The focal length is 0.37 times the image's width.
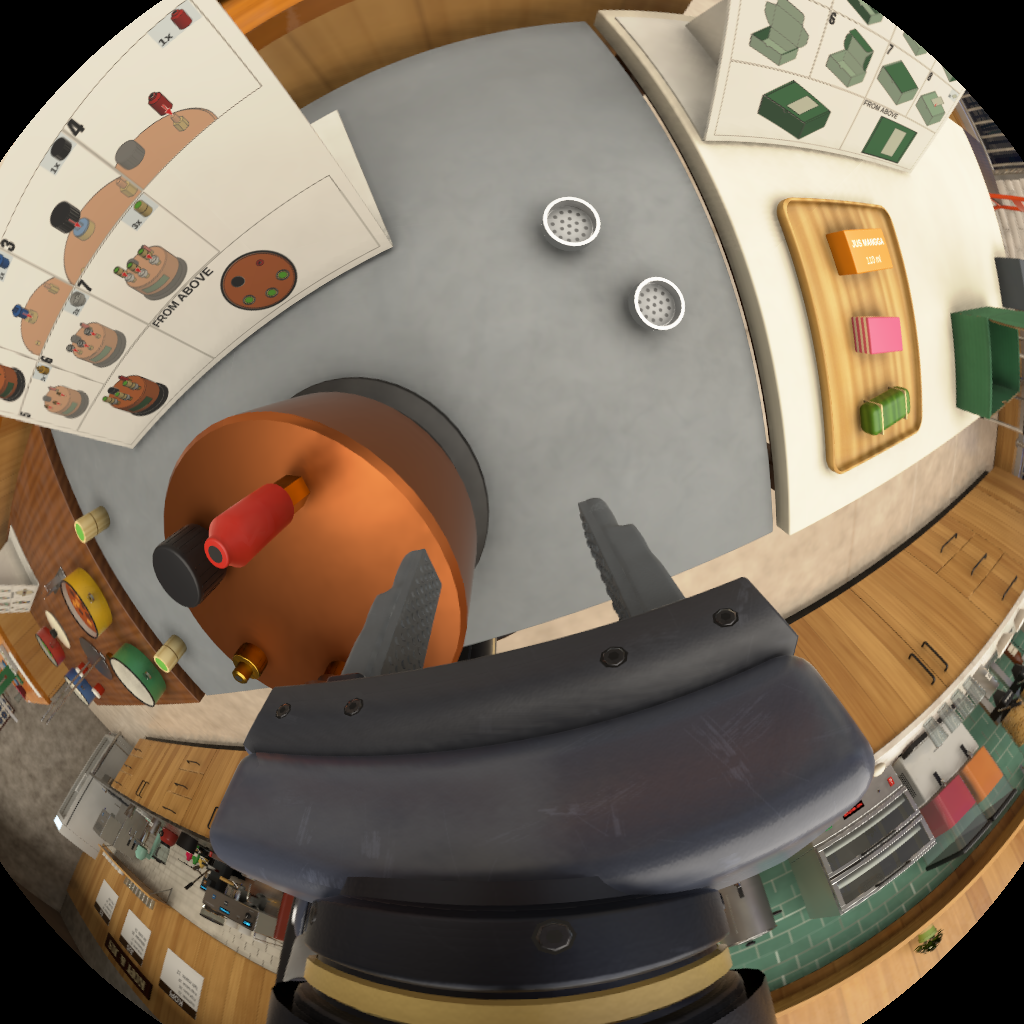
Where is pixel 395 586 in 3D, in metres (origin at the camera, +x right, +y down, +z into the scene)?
(-0.042, 0.027, 0.130)

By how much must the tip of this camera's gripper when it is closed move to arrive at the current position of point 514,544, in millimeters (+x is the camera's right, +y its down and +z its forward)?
(5, 18, 211)

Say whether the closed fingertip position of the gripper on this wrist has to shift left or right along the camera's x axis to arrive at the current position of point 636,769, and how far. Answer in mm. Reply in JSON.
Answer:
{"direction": "right", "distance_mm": 18}

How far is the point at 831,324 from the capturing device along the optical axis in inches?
9.85

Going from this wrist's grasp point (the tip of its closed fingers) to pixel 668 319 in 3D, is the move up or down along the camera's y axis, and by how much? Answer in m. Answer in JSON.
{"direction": "up", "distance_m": 0.177}

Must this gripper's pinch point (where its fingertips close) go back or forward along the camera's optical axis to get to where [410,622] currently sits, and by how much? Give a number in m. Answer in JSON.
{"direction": "back", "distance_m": 0.038}

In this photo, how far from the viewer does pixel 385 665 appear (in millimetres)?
93

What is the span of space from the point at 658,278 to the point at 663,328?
0.140ft

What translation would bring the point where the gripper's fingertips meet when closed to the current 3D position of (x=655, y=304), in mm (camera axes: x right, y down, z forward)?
(122, -187, 108)

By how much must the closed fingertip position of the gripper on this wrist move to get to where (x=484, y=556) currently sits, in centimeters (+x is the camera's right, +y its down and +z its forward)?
(-2.5, 3.0, 21.6)

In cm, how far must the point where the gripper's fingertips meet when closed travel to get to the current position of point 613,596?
6.1

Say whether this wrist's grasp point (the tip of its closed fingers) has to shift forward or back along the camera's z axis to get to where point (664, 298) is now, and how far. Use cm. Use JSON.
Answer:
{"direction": "forward", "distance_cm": 10.5}

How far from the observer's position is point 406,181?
0.743ft

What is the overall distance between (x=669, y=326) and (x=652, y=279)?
4.1 centimetres

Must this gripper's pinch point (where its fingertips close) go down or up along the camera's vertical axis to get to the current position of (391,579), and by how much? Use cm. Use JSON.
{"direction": "down", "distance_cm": 2.5}

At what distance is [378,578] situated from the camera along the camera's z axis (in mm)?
205

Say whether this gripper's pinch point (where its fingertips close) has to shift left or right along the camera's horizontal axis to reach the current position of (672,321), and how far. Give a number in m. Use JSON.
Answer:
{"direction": "right", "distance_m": 0.136}

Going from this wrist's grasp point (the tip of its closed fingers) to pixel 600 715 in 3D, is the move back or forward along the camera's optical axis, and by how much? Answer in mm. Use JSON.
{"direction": "back", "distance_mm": 107}

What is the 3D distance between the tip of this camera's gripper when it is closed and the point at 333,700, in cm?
10.0

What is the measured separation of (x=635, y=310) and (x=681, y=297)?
0.043m
